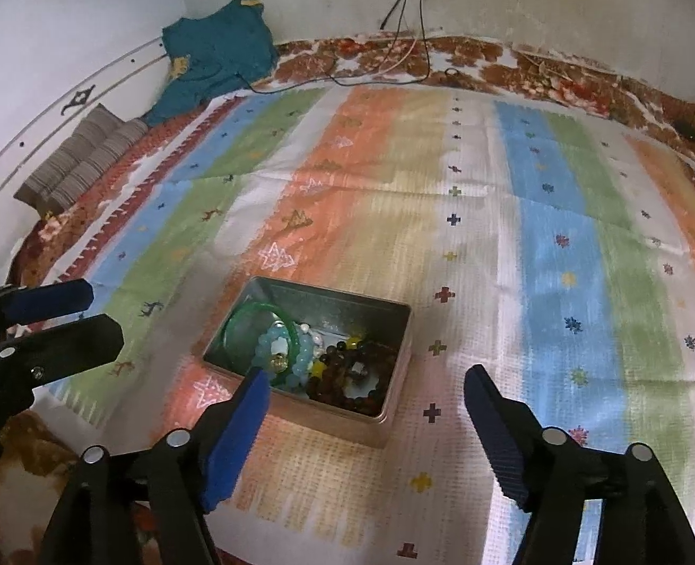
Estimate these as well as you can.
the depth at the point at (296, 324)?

0.306 m

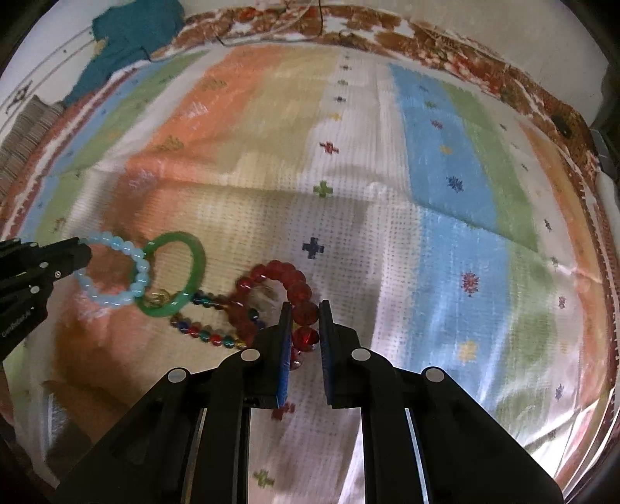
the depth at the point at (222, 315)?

0.159 m

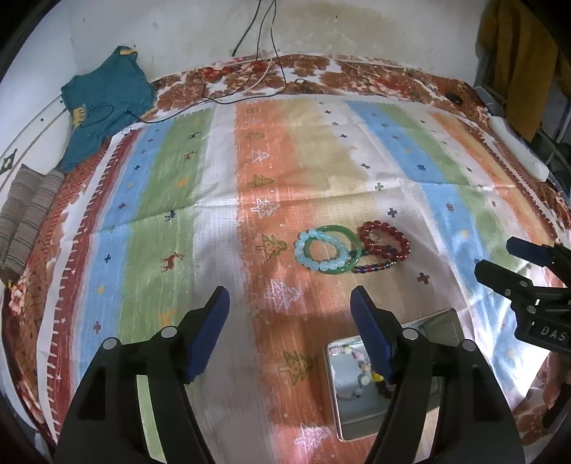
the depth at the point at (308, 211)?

0.318 m

